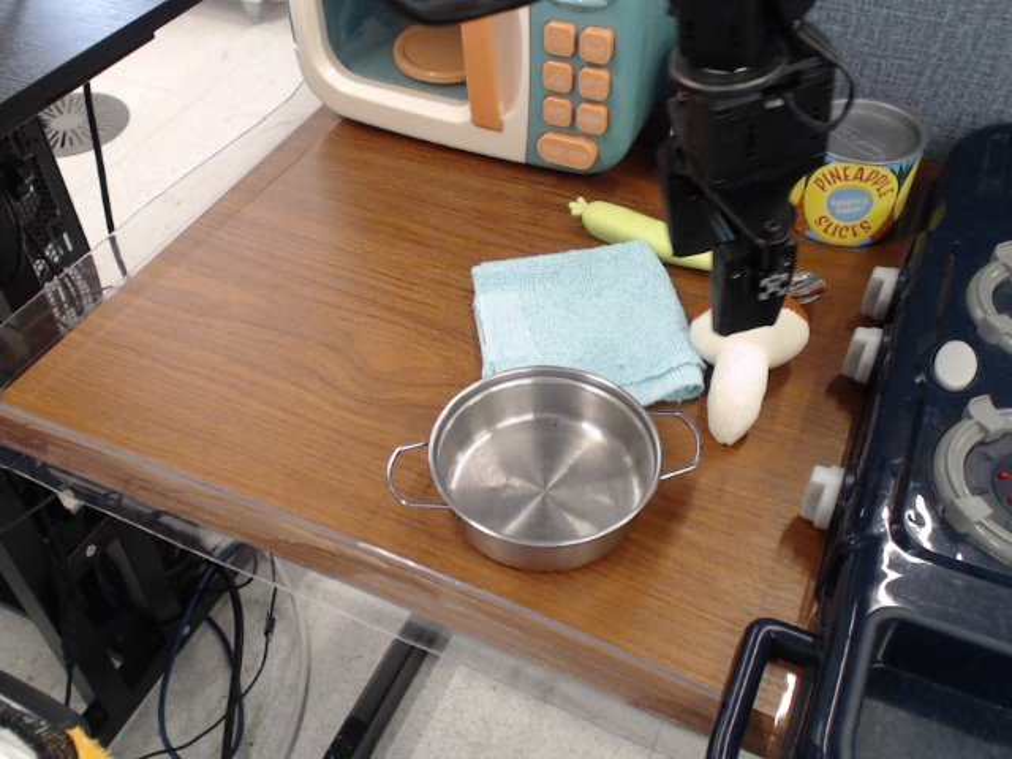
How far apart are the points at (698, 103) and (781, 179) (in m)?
0.042
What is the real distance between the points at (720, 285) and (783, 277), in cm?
2.6
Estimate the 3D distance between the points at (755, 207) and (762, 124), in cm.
3.0
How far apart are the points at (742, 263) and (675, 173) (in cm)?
6.7
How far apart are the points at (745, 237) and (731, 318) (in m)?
0.036
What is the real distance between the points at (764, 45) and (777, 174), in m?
0.050
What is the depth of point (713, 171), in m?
0.353
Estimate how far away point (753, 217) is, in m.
0.341
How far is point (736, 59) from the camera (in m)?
0.323
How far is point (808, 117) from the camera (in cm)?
34.5
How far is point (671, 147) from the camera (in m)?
0.403
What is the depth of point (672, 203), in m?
0.410
